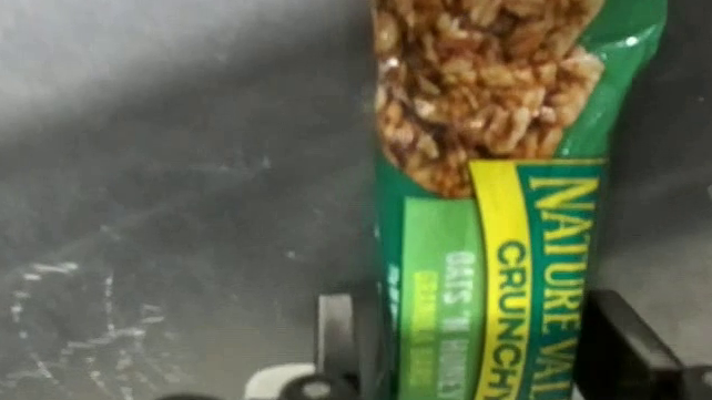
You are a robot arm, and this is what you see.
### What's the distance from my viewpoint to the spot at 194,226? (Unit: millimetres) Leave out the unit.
170

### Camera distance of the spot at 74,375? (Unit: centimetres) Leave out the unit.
18.3

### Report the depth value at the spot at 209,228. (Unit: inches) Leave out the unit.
6.7

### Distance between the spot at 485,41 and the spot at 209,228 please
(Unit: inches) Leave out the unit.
2.8

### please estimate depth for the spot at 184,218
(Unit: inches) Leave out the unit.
6.7

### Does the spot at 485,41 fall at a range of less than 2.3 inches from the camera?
No.

